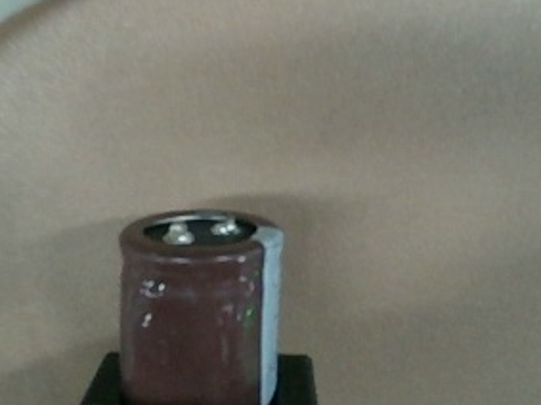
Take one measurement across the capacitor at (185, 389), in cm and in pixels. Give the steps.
Actual size: about 2.7 cm
Opposite edges: (123, 389), (276, 389)
Size in the image = 276 - 123 = 153 px
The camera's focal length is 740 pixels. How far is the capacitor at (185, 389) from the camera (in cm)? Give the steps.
Distance = focal length * actual size / size in the image = 740 * 2.7 / 153 = 13.1 cm
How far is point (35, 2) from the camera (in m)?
0.166
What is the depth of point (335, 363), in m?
0.177
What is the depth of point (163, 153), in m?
0.171
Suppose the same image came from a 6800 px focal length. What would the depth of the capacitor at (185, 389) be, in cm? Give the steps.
Distance = focal length * actual size / size in the image = 6800 * 2.7 / 153 = 120.0 cm
